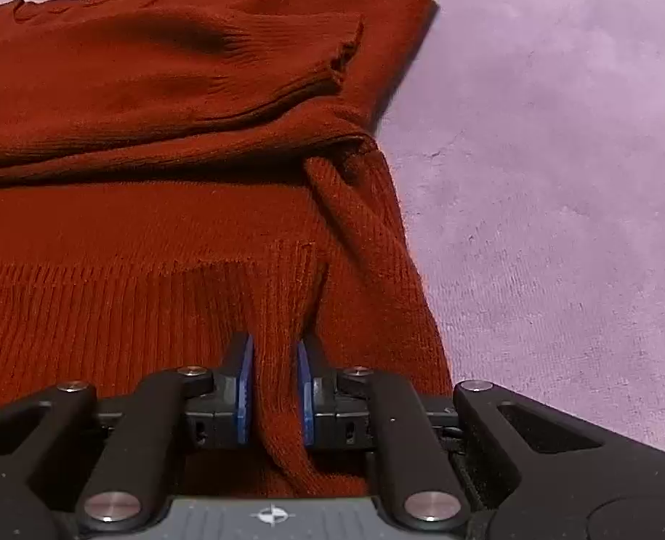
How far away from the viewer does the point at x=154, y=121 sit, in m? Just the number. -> 0.216
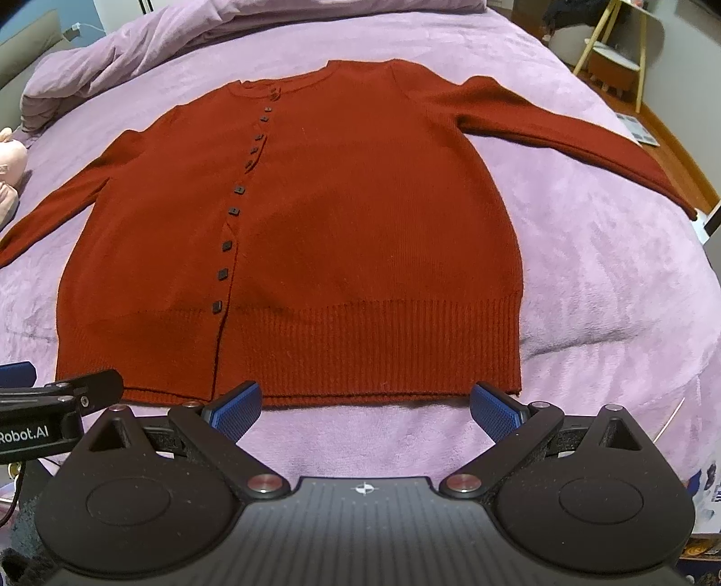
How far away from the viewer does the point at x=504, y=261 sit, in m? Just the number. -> 0.232
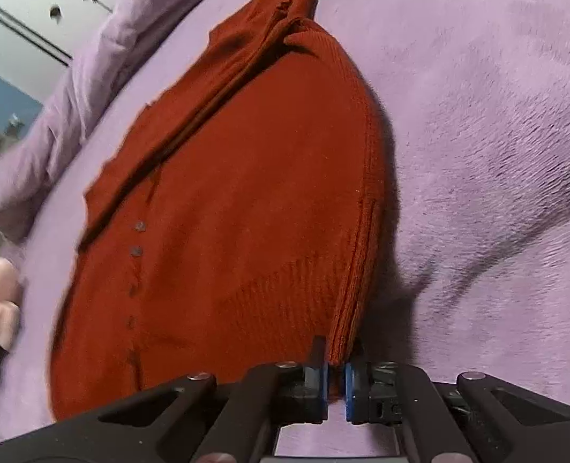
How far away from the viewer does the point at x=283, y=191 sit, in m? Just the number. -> 0.224
